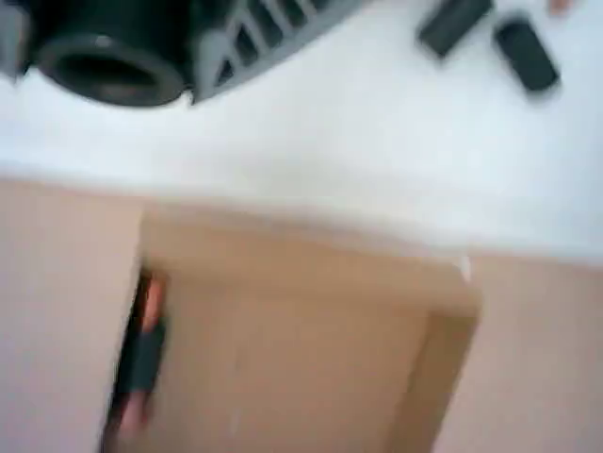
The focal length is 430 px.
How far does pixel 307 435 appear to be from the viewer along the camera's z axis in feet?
1.043

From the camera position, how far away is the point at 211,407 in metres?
0.321

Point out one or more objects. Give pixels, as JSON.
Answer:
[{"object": "box", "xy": [292, 368]}, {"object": "black sleeve", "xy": [527, 56]}]

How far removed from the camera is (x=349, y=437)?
1.039 feet

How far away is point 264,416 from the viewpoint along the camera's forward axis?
1.051 ft

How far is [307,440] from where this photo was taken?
1.041ft
